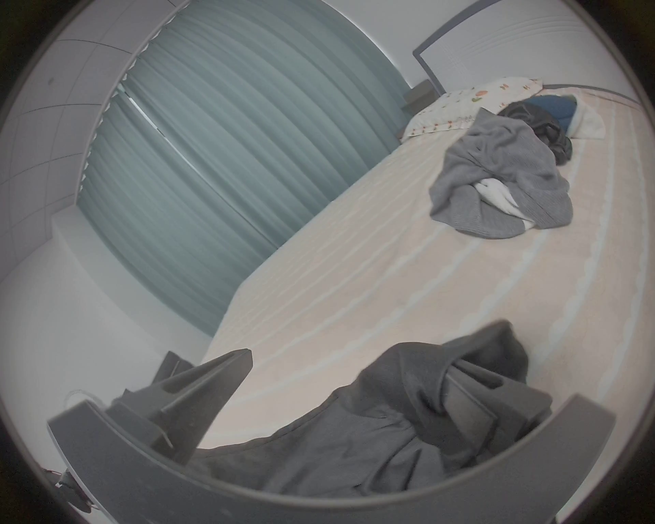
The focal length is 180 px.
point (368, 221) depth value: 49.6 centimeters.
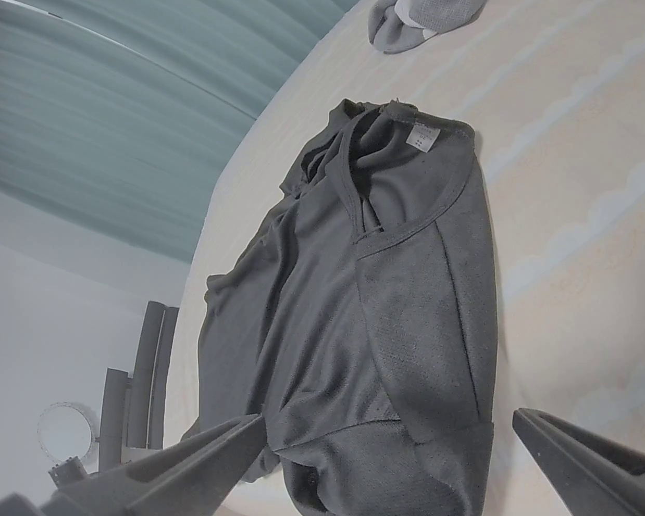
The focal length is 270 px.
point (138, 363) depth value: 191.8 centimeters.
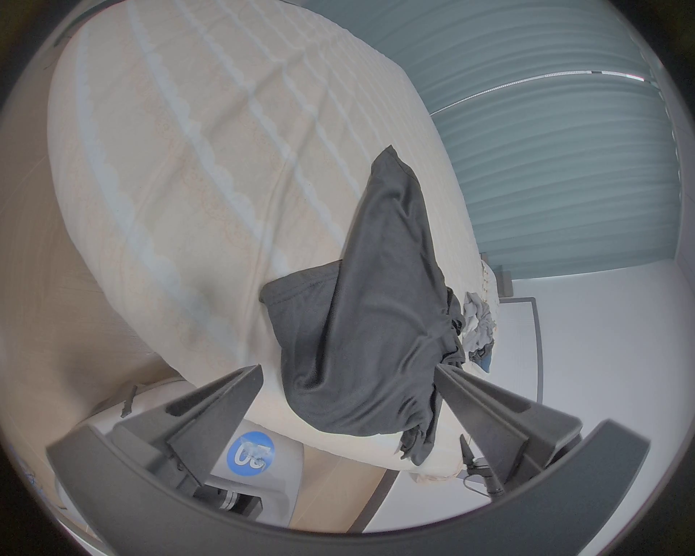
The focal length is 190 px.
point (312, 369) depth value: 15.6 centimeters.
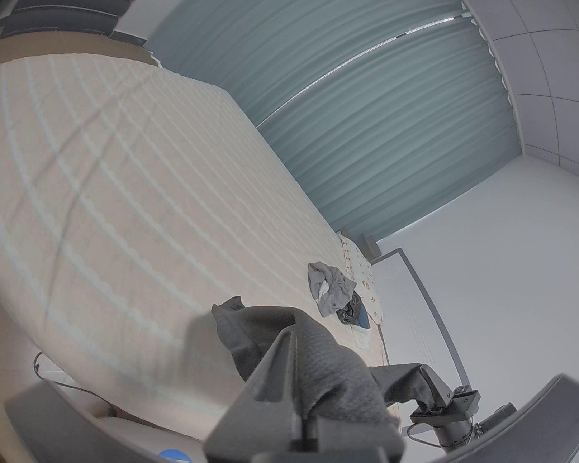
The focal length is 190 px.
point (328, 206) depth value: 184.6 centimeters.
